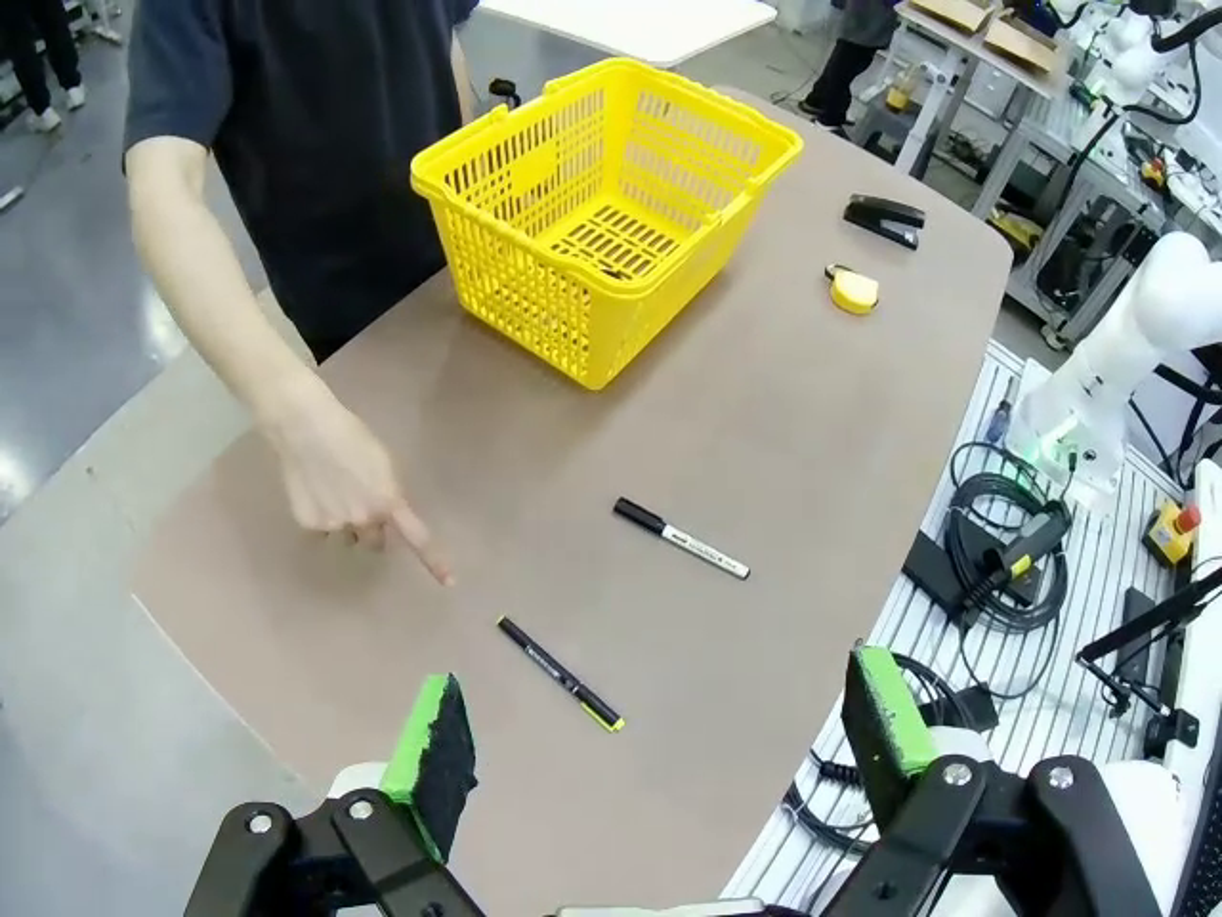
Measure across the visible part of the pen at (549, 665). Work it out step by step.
Physical size ≈ 13.3 cm
Edges: (498, 620), (619, 728)
Size in pixels = √((619 − 498)² + (728 − 620)²) = 162 px
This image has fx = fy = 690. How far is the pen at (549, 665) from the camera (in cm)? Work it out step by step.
Distance from the camera = focal length × physical size ÷ size in pixels = 690 × 13.3 ÷ 162 = 56.6 cm
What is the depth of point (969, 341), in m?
0.840
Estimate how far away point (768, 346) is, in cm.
76.5
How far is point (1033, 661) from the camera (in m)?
0.786
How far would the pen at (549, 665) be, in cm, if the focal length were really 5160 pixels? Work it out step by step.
Distance from the camera = focal length × physical size ÷ size in pixels = 5160 × 13.3 ÷ 162 = 423.6 cm
